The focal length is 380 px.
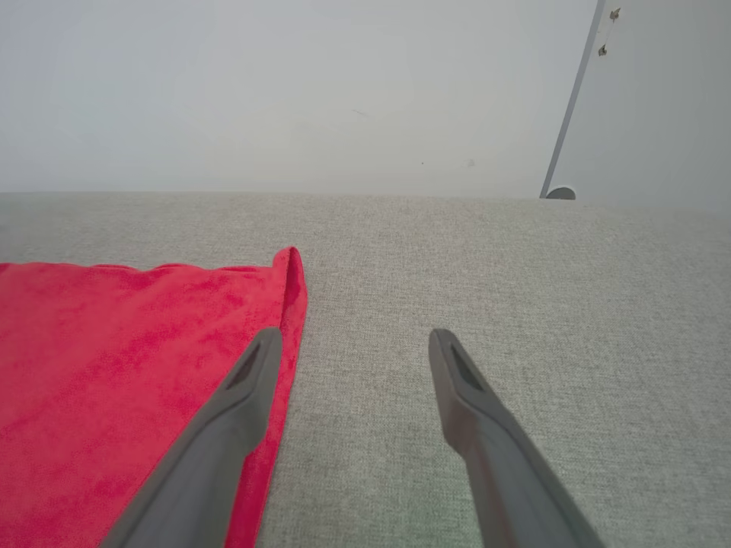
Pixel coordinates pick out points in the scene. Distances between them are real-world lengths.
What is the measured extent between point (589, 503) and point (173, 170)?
0.590m

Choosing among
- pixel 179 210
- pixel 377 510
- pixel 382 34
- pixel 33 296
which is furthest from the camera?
pixel 382 34

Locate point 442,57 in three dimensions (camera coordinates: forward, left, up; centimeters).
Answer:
(43.3, -8.9, 25.1)

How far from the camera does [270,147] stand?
510 mm

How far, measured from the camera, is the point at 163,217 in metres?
0.309

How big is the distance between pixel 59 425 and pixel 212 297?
91mm

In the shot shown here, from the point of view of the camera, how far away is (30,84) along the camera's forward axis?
1.536 feet

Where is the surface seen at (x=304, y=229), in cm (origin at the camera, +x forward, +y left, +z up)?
(28.7, 4.7, 3.4)

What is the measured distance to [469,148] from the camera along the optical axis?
1.638ft

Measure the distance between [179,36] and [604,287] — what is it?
50.9 centimetres

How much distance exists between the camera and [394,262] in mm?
249

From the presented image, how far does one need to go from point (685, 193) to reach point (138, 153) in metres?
0.790

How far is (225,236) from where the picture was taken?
278 millimetres

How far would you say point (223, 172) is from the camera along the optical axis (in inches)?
21.05

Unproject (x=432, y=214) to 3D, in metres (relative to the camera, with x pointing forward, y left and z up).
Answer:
(0.307, -0.054, 0.049)

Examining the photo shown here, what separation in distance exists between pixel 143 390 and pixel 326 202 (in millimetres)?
209

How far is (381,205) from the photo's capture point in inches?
12.69

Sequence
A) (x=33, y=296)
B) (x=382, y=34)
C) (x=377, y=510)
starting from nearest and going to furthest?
(x=377, y=510) < (x=33, y=296) < (x=382, y=34)

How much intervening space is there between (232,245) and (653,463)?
0.259 meters

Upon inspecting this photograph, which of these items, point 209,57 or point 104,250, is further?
point 209,57

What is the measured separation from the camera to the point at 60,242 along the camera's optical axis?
0.278m

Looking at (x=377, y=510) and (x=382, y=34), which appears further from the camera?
(x=382, y=34)
